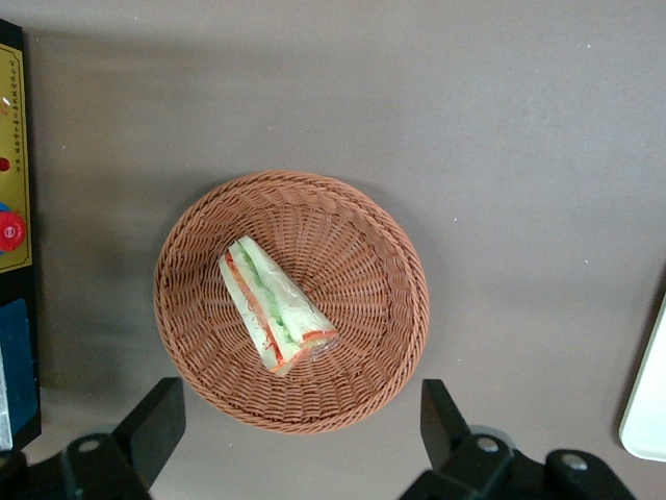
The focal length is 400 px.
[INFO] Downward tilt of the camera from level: 76°
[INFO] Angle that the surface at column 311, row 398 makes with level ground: 55°
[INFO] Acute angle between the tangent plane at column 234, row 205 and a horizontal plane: 62°
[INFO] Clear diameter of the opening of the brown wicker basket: 272mm
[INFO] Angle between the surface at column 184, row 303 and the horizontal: 59°
